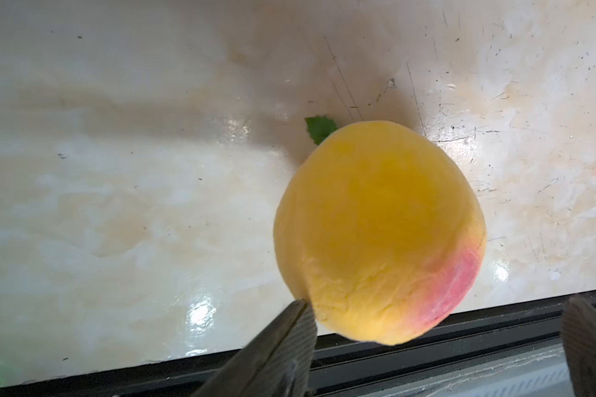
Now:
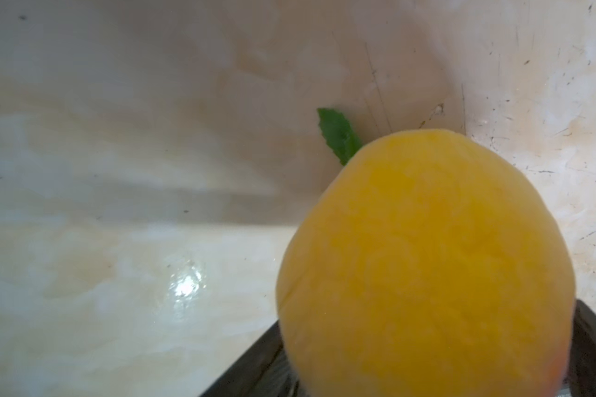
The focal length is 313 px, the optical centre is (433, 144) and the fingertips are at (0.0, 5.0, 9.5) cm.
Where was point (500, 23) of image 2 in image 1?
[429, 10]
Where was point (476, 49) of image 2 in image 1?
[413, 32]
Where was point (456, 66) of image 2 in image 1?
[399, 47]
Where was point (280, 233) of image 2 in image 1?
[273, 195]
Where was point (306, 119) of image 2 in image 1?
[286, 97]
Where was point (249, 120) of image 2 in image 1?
[242, 101]
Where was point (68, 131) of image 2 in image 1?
[112, 118]
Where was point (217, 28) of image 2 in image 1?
[212, 33]
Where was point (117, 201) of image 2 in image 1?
[149, 173]
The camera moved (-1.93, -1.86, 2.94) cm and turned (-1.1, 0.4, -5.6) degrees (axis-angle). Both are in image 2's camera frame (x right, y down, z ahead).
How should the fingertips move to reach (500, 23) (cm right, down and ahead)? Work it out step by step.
In image 1: (429, 10)
Lens distortion: small
Corrected for the turn = (429, 10) rotated by (1.1, -0.4, 5.6) degrees = (440, 3)
Shift in x = 440 - 500 = -60 px
Pixels from centre = 440 - 433 = 7 px
Depth = (focal length * move right - pixels from centre * move ahead) / shift = (313 * (-1.93) - 7 * 2.94) / (-60) = (-604.09 - 20.58) / (-60) = -624.67 / (-60) = 10.4 cm
Right of the camera ~ 2.2 cm
Down from the camera ~ -3.8 cm
Offset = (right, down, depth) - fingertips = (2.2, -3.8, 10.4) - (0.0, 5.0, 9.5) = (2.2, -8.8, 0.9) cm
Between the fingers? no
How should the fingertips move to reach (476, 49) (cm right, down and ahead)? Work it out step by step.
In image 1: (413, 32)
Lens distortion: small
Corrected for the turn = (413, 32) rotated by (1.1, -0.4, 5.6) degrees = (422, 24)
Shift in x = 422 - 476 = -54 px
Pixels from centre = 422 - 433 = -11 px
Depth = (focal length * move right - pixels from centre * move ahead) / shift = (313 * (-1.93) - (-11) * 2.94) / (-54) = (-604.09 - (-32.34)) / (-54) = -571.75 / (-54) = 10.6 cm
Right of the camera ~ 1.5 cm
Down from the camera ~ -3.0 cm
Offset = (right, down, depth) - fingertips = (1.5, -3.0, 10.6) - (0.0, 5.0, 9.5) = (1.5, -8.0, 1.1) cm
Between the fingers? no
